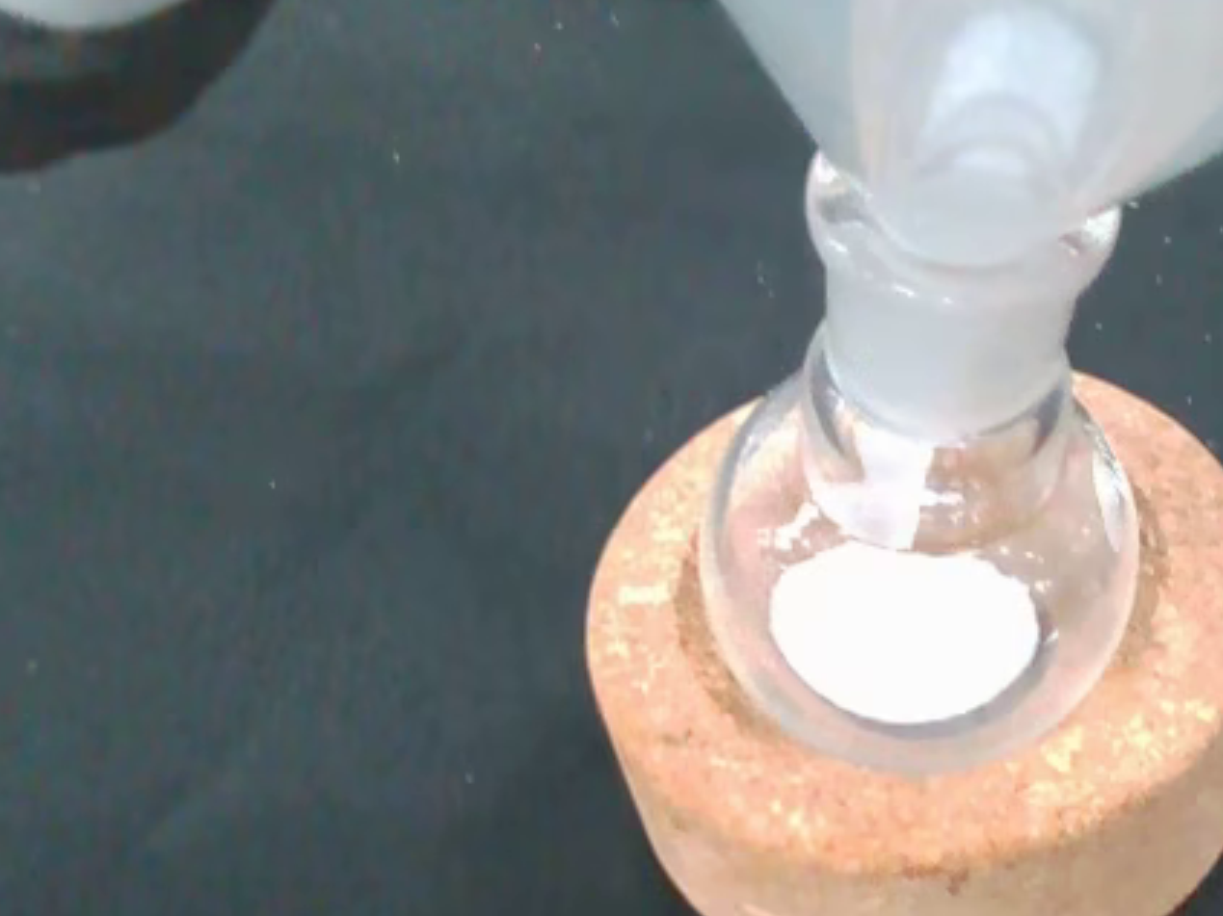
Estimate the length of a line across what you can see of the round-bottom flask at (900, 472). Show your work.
True span: about 4.5 cm
Edges: (735, 443), (1133, 514)
Span in pixels = sqrt((1133 - 735)^2 + (514 - 443)^2) = 404 px
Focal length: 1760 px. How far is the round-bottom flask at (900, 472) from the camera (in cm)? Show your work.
Depth = focal length * true span / span in pixels = 1760 * 4.5 / 404 = 19.6 cm
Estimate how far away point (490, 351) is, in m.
0.287
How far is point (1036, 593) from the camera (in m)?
0.194
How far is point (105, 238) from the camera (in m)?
0.320
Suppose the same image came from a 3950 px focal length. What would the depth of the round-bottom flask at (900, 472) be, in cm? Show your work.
Depth = focal length * true span / span in pixels = 3950 * 4.5 / 404 = 44.0 cm
